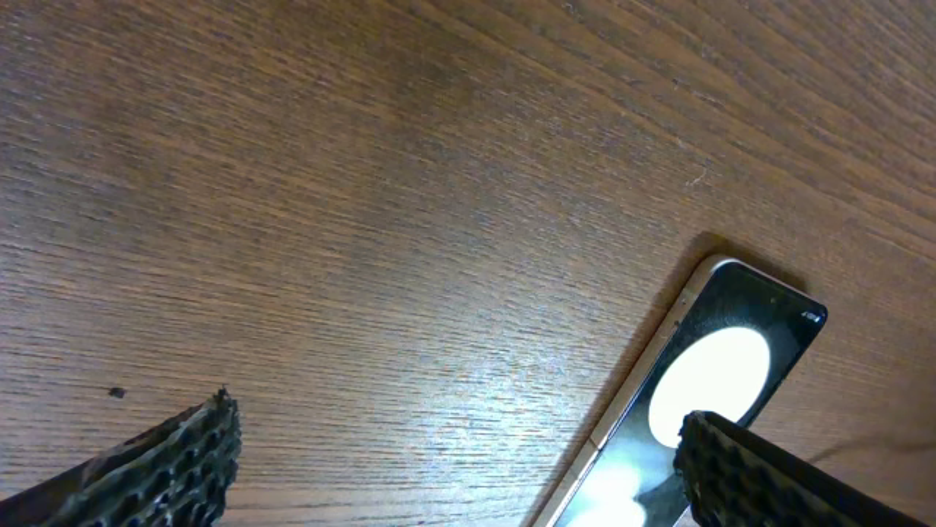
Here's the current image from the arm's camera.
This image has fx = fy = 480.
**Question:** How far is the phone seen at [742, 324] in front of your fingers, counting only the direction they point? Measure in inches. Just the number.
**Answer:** 3.1

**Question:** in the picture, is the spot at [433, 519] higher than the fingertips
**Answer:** no

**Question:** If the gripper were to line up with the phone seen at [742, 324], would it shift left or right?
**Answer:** right

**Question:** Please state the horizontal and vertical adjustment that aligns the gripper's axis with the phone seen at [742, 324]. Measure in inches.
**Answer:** right: 4.1; down: 1.0

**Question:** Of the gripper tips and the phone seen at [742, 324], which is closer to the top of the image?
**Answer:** the phone seen at [742, 324]

